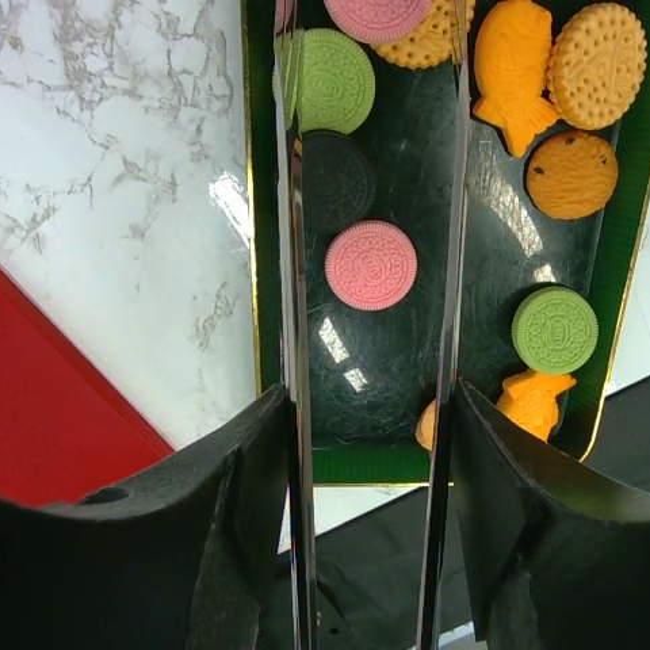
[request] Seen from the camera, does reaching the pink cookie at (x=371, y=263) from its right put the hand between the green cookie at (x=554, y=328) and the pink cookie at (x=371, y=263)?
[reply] yes
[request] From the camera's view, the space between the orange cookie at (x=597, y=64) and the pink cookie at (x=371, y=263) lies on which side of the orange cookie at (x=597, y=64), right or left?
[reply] left
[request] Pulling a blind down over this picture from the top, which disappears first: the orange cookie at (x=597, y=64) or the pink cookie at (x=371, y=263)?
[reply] the orange cookie
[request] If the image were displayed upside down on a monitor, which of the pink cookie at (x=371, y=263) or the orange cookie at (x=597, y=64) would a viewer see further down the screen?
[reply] the orange cookie
